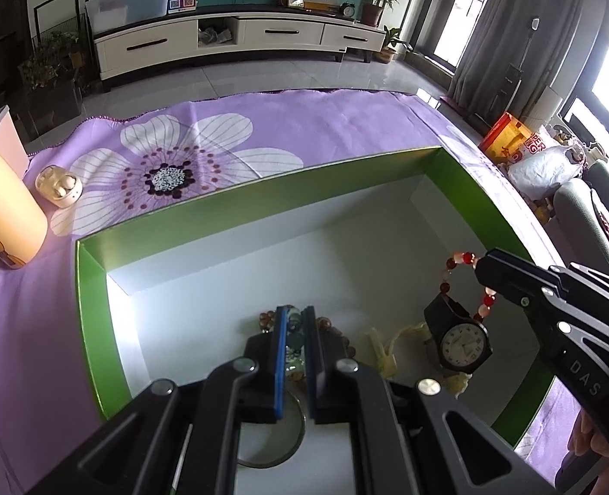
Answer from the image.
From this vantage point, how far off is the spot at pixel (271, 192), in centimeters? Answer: Maybe 14.8cm.
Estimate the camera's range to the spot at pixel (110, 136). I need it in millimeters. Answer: Close to 241mm.
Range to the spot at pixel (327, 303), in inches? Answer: Its depth is about 7.3in.
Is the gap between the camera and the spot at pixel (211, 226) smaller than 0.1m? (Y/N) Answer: N
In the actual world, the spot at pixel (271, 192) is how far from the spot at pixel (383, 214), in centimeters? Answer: Best guess: 13.0cm.
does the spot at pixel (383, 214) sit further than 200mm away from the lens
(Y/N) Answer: Y
